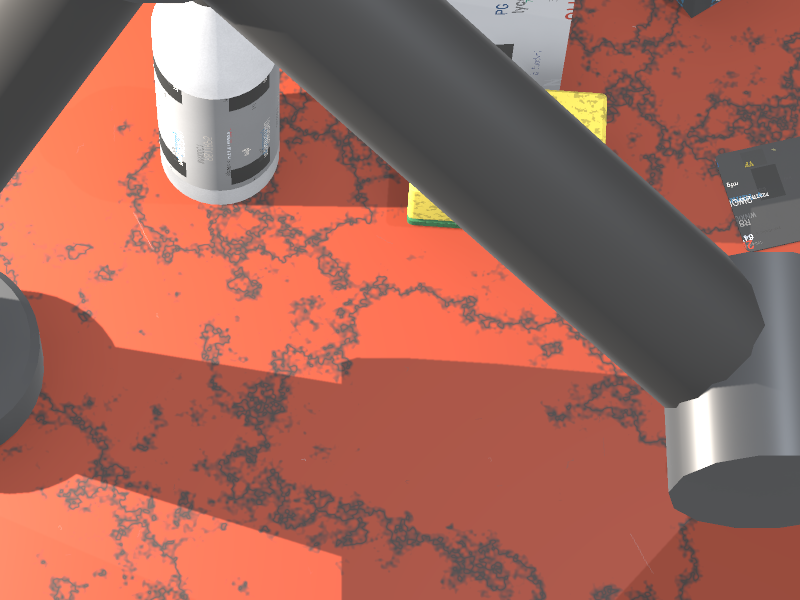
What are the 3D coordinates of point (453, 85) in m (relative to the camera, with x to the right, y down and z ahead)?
(0.018, -0.073, 1.049)

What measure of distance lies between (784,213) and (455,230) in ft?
0.523

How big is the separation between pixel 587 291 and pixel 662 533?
368mm

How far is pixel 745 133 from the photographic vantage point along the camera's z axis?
151.2cm

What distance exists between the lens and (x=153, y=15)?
54.51 inches

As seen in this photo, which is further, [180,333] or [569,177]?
[180,333]

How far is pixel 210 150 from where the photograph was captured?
1435mm

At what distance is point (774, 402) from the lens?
1.077 meters

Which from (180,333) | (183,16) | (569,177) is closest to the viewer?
(569,177)

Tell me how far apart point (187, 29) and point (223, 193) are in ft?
0.440

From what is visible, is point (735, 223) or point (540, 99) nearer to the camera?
point (540, 99)

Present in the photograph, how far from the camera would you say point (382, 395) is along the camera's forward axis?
144.7 cm

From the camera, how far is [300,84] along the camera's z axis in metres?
1.066

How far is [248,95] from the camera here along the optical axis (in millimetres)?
1396

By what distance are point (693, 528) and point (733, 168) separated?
7.41 inches

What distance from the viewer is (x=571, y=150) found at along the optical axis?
1.066 metres

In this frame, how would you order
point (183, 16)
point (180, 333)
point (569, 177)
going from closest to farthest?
point (569, 177)
point (183, 16)
point (180, 333)

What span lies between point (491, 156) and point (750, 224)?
45.6 cm

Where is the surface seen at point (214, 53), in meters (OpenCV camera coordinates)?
(-0.082, -0.109, 1.364)

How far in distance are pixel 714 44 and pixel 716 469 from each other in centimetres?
49.1

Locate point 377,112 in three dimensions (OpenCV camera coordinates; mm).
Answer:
(-8, -64, 1052)

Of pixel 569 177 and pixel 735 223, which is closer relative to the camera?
pixel 569 177

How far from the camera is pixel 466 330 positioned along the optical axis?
57.56 inches
